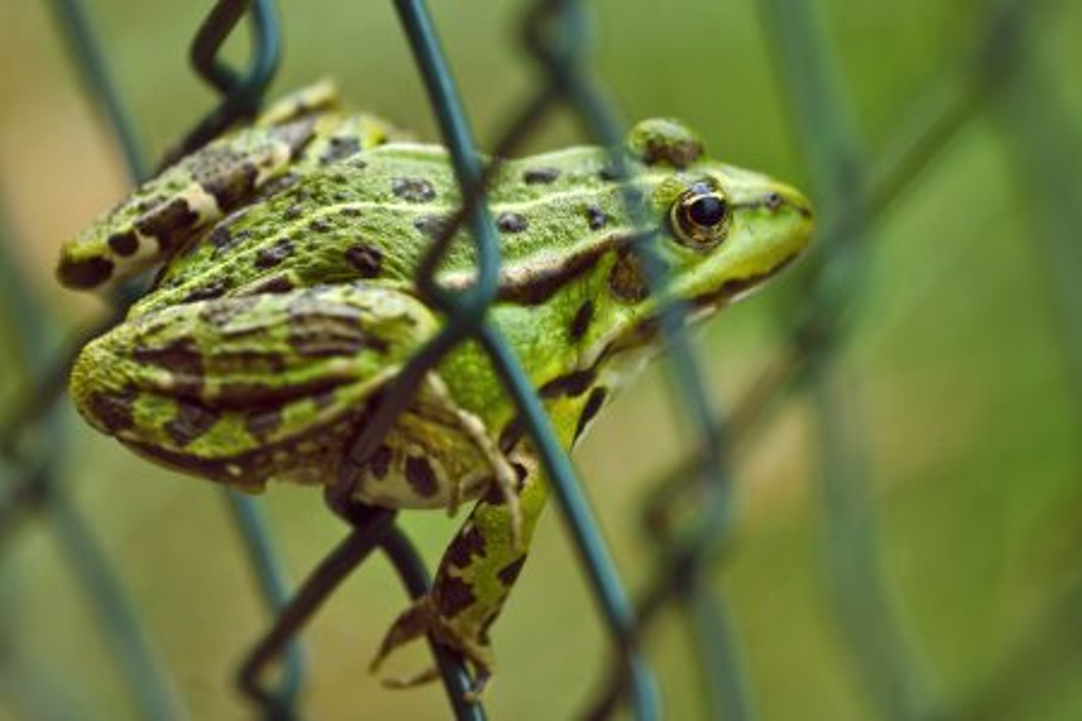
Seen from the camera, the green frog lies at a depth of 14 centimetres.
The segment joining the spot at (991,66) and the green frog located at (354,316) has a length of 10 centimetres.
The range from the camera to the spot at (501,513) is 14 centimetres.
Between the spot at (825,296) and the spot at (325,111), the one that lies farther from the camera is the spot at (825,296).
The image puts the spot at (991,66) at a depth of 19 centimetres.
